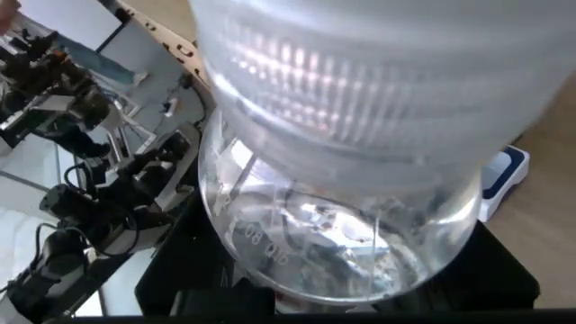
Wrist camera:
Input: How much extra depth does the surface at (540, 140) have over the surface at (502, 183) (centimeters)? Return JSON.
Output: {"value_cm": 7.1}
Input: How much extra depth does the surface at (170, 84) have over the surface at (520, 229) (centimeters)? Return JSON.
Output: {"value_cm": 220.3}
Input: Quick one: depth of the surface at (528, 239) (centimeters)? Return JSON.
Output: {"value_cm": 43.8}
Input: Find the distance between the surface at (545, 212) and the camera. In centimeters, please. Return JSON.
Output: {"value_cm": 44.4}
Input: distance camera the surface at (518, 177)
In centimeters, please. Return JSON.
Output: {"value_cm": 44.1}
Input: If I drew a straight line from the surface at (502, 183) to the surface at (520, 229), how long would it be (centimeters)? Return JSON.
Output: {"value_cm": 8.9}
